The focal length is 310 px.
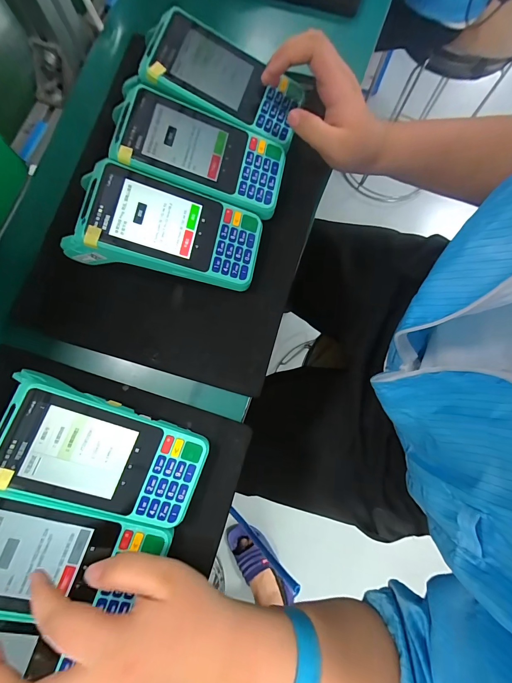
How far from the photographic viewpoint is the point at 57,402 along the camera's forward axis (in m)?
0.230

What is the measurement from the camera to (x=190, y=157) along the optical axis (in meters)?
0.277

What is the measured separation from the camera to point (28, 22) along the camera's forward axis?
30.6 centimetres

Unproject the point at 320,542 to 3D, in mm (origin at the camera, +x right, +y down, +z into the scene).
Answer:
(191, 598, 934)

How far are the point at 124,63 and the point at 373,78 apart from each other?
1281mm

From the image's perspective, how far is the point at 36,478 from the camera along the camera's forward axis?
0.223 metres

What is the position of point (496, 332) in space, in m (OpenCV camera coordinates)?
(0.180, -0.007, 0.235)

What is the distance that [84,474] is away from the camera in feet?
0.763

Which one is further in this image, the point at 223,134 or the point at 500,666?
the point at 223,134

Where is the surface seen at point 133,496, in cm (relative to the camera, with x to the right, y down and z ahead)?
(-9.4, 11.9, 24.1)

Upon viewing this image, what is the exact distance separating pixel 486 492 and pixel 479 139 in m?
0.346

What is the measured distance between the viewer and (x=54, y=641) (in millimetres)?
171

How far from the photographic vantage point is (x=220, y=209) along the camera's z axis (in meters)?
0.286

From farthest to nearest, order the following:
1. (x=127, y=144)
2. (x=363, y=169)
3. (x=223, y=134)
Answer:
1. (x=363, y=169)
2. (x=223, y=134)
3. (x=127, y=144)

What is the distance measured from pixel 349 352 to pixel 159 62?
41.4 cm

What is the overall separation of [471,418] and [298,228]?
22.1 centimetres

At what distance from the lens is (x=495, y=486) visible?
0.608 ft

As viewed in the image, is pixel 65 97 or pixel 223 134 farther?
pixel 65 97

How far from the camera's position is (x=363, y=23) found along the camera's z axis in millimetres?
747

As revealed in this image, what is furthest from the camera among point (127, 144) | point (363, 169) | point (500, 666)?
point (363, 169)

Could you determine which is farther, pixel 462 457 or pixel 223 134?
pixel 223 134

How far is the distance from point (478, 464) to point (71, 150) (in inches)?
19.59

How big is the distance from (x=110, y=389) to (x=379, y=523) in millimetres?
392
